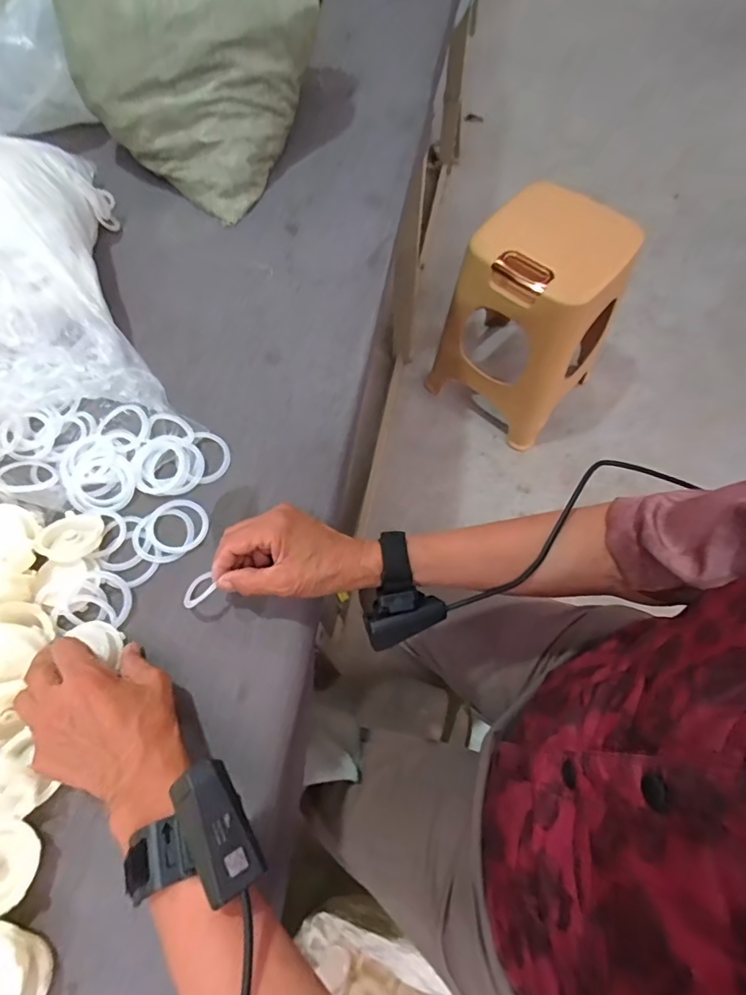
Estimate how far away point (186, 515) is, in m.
0.482
